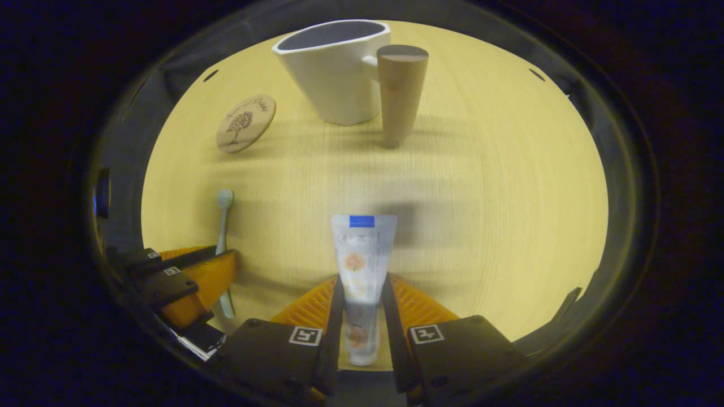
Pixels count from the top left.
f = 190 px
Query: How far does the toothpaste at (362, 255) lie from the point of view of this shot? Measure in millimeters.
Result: Around 116 millimeters
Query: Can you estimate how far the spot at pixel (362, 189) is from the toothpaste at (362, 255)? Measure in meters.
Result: Around 0.062 meters
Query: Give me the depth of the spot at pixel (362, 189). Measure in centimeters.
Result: Around 14.7 centimeters
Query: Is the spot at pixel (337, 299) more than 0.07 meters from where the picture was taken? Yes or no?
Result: Yes
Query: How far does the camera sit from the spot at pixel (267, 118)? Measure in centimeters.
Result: Around 15.7 centimeters
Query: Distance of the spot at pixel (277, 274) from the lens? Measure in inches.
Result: Around 5.9 inches
